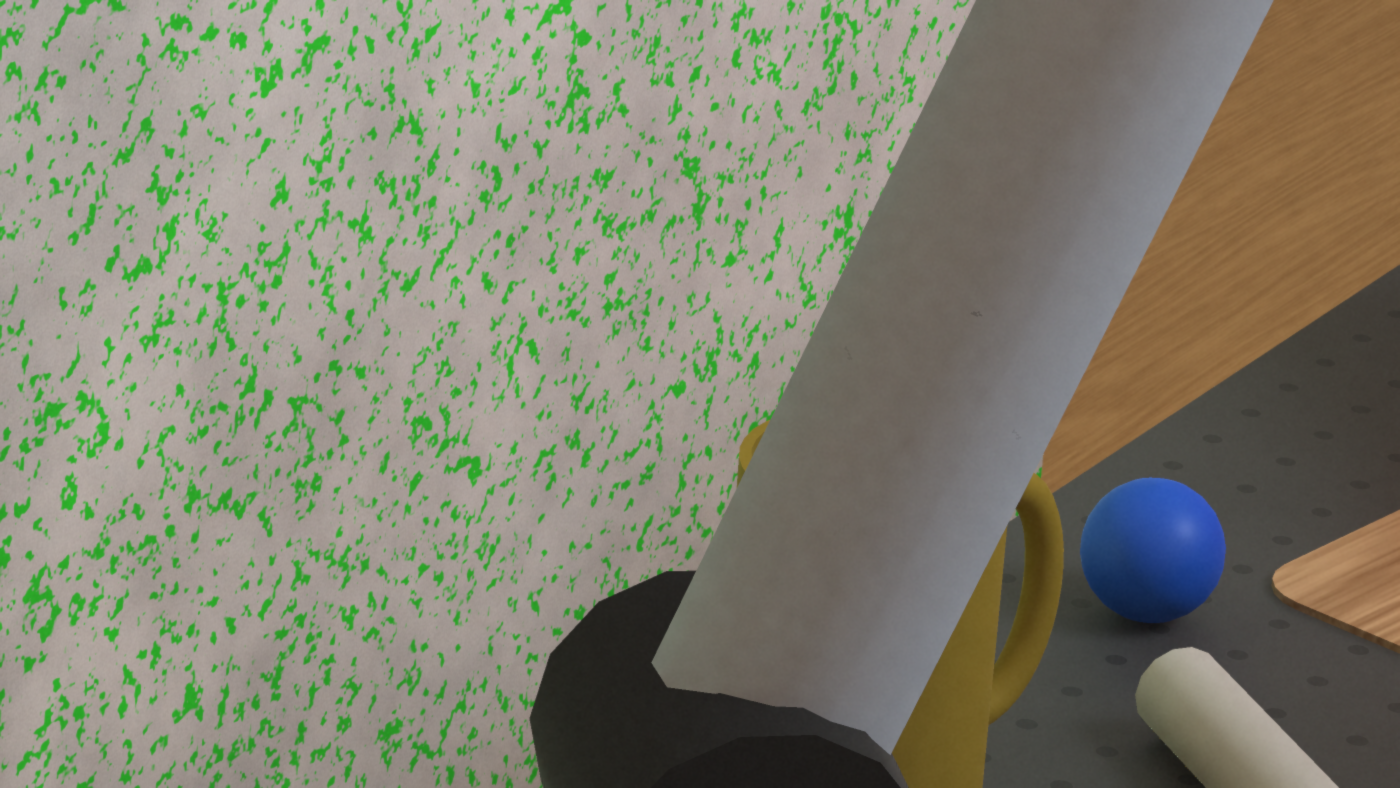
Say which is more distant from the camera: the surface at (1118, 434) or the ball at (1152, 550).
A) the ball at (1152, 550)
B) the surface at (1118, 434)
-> B)
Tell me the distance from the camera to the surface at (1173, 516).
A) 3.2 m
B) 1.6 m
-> B)
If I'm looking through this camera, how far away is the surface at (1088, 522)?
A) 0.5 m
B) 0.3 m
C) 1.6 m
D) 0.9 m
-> C)
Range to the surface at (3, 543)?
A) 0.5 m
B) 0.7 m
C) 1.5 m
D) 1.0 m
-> C)
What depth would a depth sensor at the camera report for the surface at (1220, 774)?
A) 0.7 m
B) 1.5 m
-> B)
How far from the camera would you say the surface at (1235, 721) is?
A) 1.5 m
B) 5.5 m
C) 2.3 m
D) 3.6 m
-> A)
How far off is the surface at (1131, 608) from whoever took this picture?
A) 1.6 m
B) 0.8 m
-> A)
